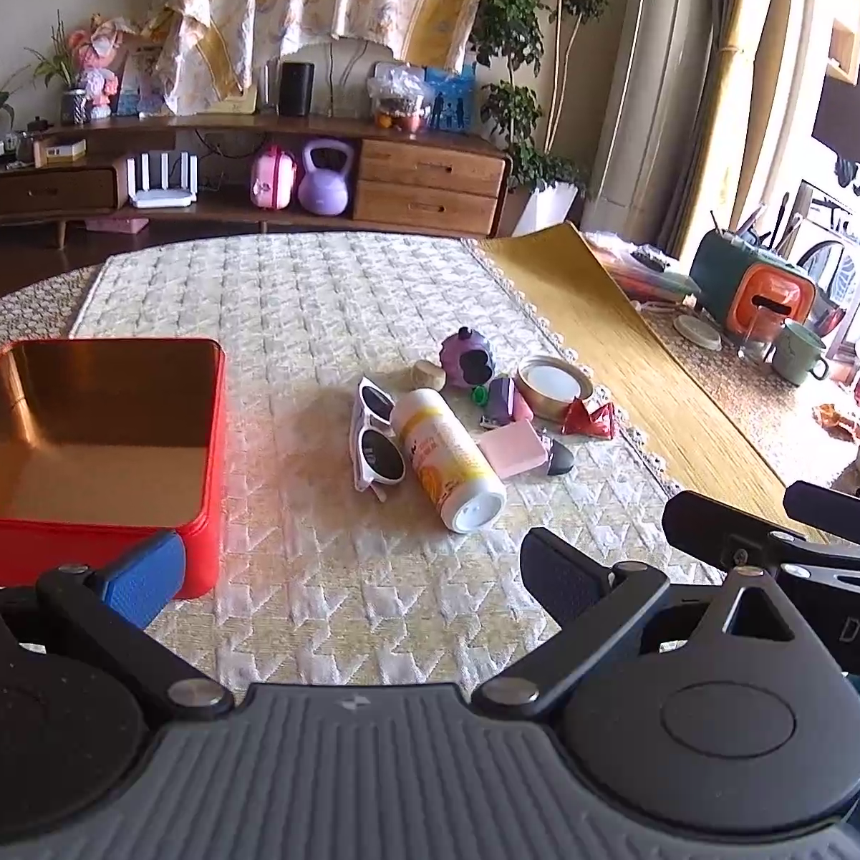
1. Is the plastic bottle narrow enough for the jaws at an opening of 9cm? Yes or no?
Yes
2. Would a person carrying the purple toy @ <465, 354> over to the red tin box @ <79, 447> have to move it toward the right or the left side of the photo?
Left
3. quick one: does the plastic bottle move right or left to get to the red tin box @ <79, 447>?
Left
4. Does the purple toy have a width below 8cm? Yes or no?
Yes
